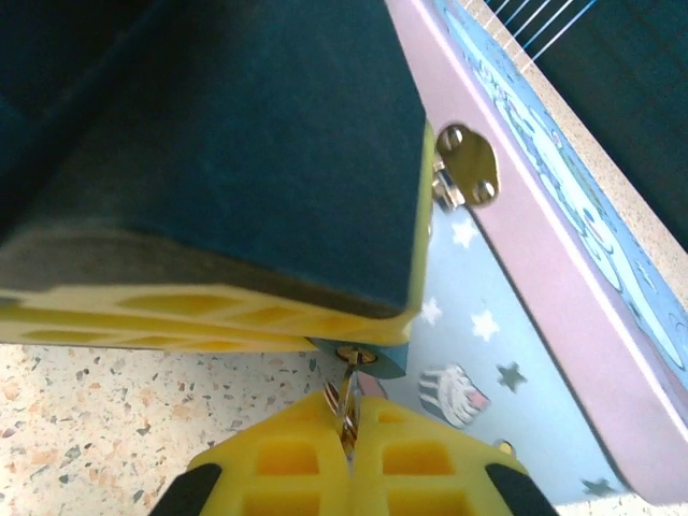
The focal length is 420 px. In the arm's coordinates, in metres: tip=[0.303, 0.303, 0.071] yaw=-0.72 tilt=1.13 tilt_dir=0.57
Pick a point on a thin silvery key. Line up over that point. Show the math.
Thin silvery key: pixel (348, 403)
Where the gripper would land: (258, 457)
Error right in the picture ~ -0.006 m, after correcting for the viewing angle (in raw pixels, the point is right of the landing spot)
Error up in the picture ~ 0.000 m
Picture right, in the arm's axes = (cos(yaw), sin(yaw)) = (cos(-0.72), sin(-0.72)) = (0.752, -0.659)
Picture up, in the arm's axes = (-sin(yaw), cos(yaw)) = (0.659, 0.752)
Move = error right * picture right + error up * picture up = -0.006 * (0.752, -0.659) + 0.000 * (0.659, 0.752) = (-0.005, 0.004) m
New position = tip + move = (0.303, 0.303) + (-0.005, 0.004) = (0.298, 0.307) m
Distance to move = sqrt((-0.005)**2 + 0.004**2) = 0.006 m
Lined up to begin with (within 0.02 m)? 0.006 < 0.02, so yes
